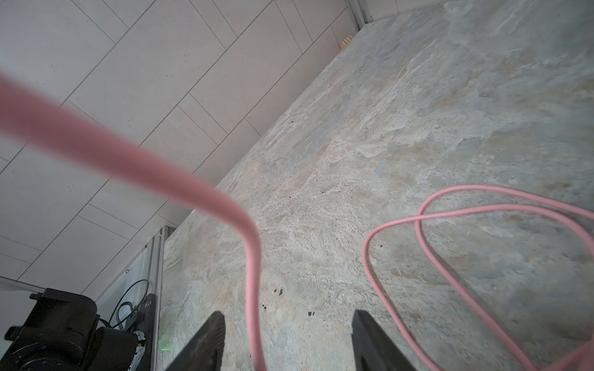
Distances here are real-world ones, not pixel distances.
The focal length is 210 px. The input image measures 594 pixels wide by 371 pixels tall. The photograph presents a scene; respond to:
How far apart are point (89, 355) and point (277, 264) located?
26.7 centimetres

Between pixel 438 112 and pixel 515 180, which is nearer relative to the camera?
pixel 515 180

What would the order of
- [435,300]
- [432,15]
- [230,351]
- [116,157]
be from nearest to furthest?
[116,157] < [435,300] < [230,351] < [432,15]

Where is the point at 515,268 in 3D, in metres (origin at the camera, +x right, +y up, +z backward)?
(0.148, -0.053, -0.148)

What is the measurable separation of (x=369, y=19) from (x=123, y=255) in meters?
0.867

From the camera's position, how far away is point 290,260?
25.8 cm

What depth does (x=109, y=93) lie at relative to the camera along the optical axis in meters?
0.428

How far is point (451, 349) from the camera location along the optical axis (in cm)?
14.0

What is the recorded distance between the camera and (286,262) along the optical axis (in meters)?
0.259

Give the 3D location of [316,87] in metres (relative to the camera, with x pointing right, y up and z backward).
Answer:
(0.042, 0.210, -0.513)

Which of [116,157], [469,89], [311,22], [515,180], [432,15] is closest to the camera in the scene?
[116,157]

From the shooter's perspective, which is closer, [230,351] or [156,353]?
[230,351]

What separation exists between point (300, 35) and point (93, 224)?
66.3cm

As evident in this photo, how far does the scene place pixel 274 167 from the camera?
1.344ft

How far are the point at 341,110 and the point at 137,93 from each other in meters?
0.420

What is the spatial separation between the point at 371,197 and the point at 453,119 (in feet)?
0.390

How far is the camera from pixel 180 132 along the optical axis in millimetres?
506

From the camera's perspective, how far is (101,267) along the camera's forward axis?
0.529m

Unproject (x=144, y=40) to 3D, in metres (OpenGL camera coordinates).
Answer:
(-0.302, 0.266, -0.428)

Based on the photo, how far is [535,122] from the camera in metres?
0.199

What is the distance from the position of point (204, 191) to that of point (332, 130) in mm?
321

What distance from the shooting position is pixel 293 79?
1.914 feet

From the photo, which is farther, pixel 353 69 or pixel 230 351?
pixel 353 69
